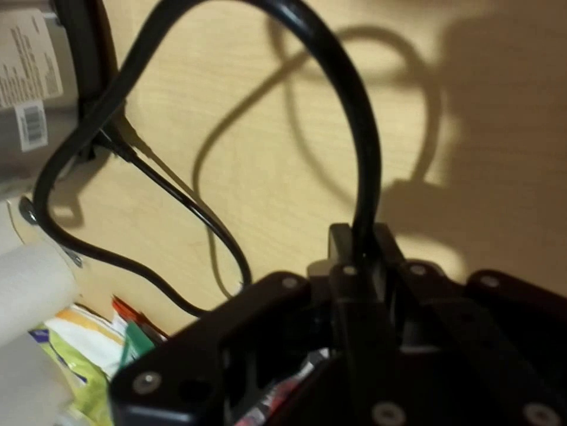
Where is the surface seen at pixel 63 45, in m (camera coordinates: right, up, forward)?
(-0.164, 0.125, 0.324)

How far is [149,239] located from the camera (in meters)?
0.458

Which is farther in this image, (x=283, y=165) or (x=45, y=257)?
(x=45, y=257)

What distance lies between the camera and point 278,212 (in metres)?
0.334

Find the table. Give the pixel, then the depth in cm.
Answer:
(264, 196), 33.6 cm

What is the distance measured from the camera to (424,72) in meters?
0.231

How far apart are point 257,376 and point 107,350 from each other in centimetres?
54.5

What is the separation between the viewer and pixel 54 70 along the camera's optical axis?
324 millimetres

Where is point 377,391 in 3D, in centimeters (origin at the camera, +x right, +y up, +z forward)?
(1.6, -3.0, 7.3)

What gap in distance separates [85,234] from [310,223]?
0.347 meters

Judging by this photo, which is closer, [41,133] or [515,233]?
[515,233]

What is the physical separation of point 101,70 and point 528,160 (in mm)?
327

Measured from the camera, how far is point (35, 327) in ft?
2.121

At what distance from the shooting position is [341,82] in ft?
0.409

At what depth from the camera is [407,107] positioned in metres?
0.244

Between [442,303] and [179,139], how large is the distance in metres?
0.304

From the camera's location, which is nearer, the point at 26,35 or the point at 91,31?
the point at 26,35

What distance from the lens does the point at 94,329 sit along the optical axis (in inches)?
23.56

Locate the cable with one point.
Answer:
(367, 142)
